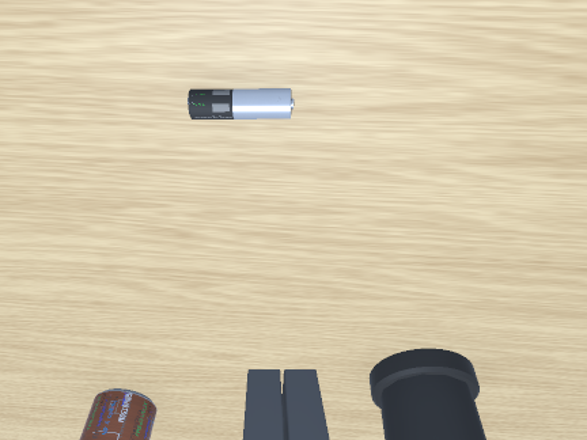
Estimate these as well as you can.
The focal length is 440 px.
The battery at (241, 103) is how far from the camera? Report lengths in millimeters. About 214 mm
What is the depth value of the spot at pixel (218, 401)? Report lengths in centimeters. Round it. About 44 cm
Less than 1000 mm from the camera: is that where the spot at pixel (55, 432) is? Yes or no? Yes
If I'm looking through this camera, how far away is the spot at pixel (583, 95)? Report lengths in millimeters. About 226 mm
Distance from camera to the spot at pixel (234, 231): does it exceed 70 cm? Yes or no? No
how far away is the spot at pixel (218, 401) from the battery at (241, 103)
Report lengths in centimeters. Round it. About 33 cm
